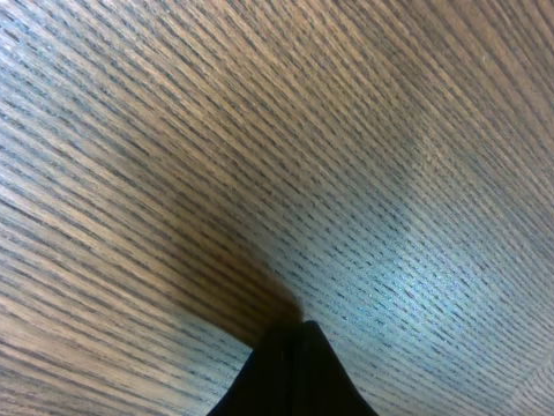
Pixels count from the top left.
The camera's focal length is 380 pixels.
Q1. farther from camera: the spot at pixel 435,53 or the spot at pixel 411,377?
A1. the spot at pixel 411,377

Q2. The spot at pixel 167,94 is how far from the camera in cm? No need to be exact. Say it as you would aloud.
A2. seven centimetres

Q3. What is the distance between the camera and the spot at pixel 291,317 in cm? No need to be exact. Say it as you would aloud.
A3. ten centimetres

